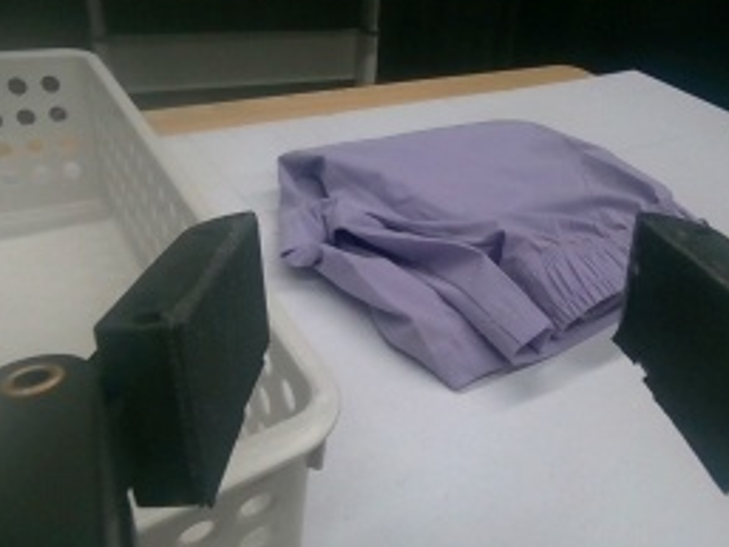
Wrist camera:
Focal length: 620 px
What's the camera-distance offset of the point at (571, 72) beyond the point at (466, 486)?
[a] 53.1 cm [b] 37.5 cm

a

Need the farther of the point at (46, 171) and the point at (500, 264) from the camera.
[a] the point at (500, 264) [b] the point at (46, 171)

b

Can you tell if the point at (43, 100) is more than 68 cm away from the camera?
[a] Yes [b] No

b

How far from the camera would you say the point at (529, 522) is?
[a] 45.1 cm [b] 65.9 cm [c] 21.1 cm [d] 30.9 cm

c

